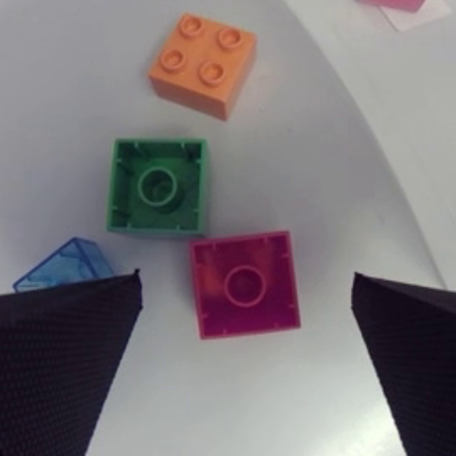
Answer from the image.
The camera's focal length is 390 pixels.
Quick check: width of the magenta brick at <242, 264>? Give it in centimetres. 3.2 centimetres
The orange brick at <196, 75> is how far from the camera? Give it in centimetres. 13.5 centimetres
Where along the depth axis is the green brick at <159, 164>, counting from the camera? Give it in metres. 0.135 metres
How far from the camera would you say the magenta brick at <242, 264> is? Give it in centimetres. 12.2 centimetres
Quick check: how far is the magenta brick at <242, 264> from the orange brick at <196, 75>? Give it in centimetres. 6.9 centimetres
